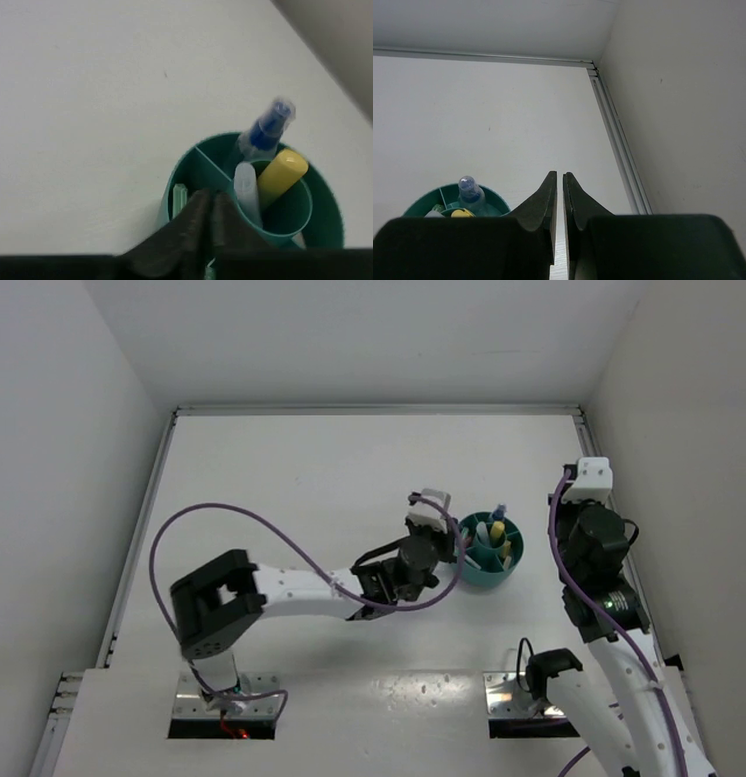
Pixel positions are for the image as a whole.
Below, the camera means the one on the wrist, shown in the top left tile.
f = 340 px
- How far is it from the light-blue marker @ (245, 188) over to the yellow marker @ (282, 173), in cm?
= 3.0
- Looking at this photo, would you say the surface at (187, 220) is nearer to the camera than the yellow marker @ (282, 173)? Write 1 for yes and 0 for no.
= 1
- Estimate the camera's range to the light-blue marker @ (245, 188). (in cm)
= 22.5
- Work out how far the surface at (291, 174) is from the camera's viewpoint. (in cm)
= 23.0
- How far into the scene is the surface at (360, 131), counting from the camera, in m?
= 0.481
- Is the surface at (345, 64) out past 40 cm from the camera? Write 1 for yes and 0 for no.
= 1
